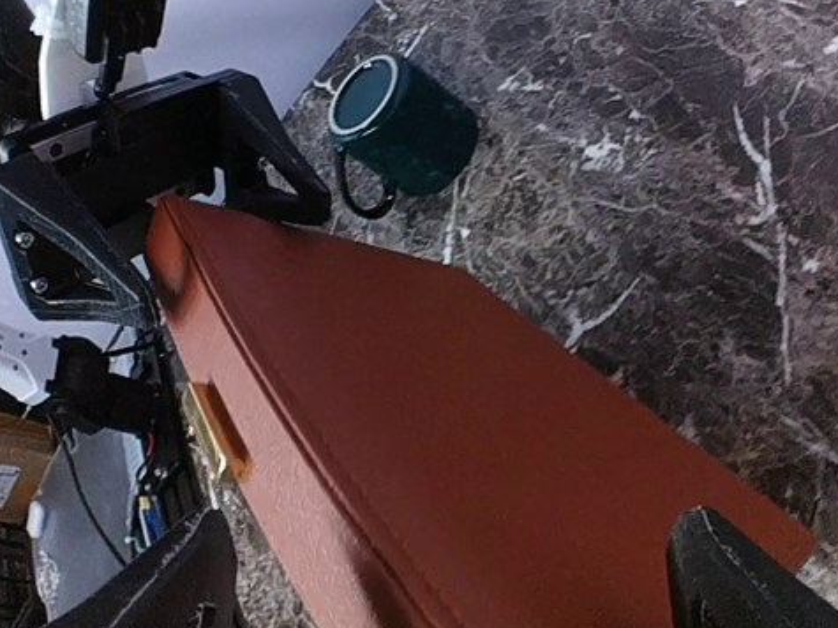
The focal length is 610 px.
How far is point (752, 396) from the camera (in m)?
0.271
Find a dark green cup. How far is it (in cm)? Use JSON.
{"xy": [397, 120], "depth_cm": 41.3}
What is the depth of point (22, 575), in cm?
215.2
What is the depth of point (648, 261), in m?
0.337
